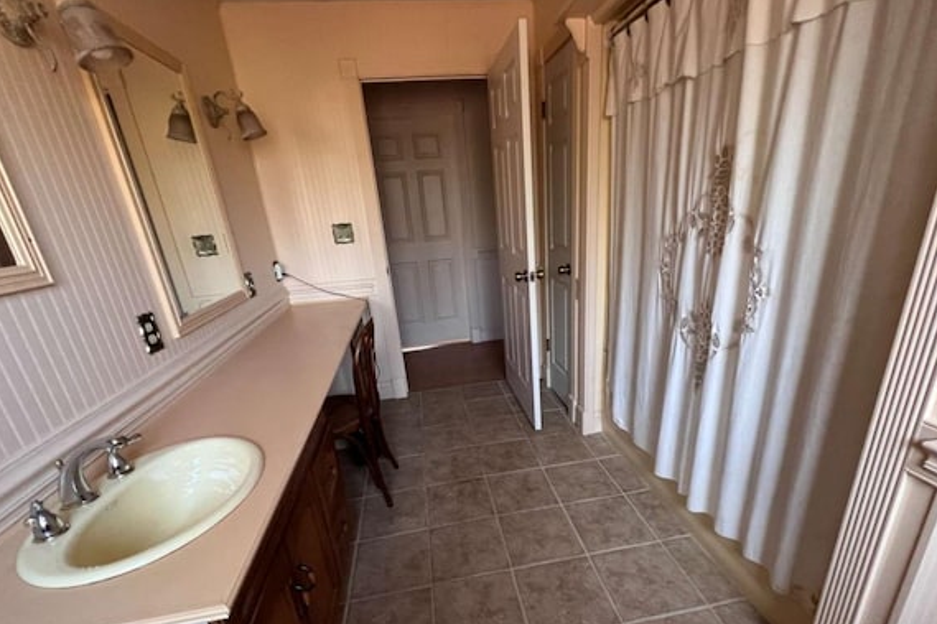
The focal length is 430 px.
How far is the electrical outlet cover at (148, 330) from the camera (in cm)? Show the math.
Opposite edges: (143, 312), (157, 352)
Real size ≈ 13.8 cm
Size in the image = √((157 − 143)² + (352 − 312)²) = 42 px
Depth = focal length × real size / size in the image = 430 × 13.8 / 42 = 141.3 cm
